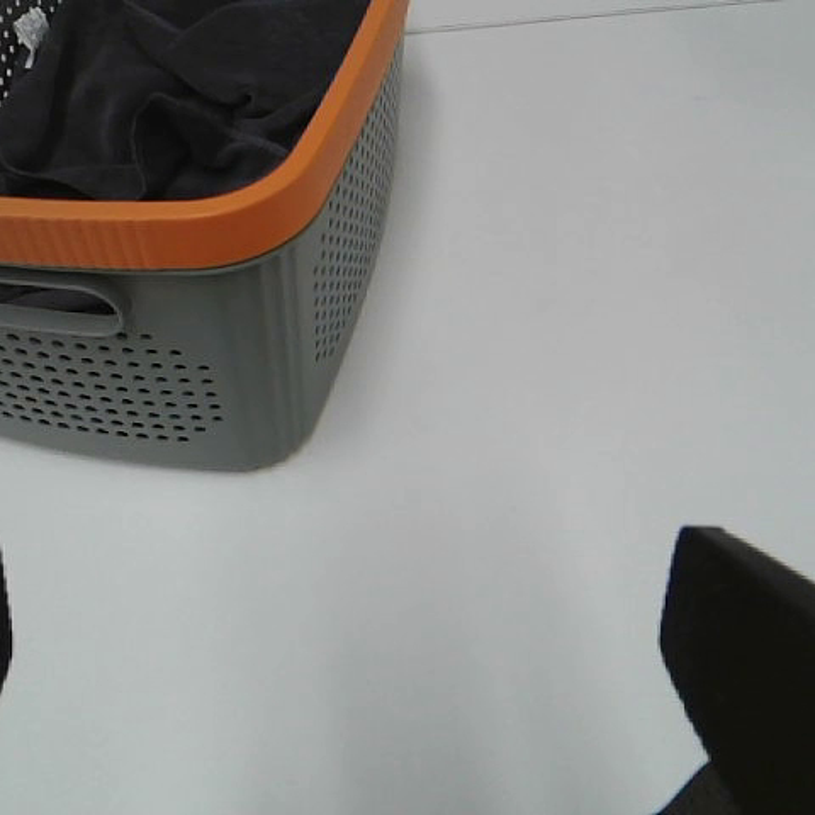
Measured from the fingertips in the gripper frame, the dark navy-grey terry towel at pixel [162, 102] lies 0.09 meters left, 0.05 meters up and 0.39 meters forward.
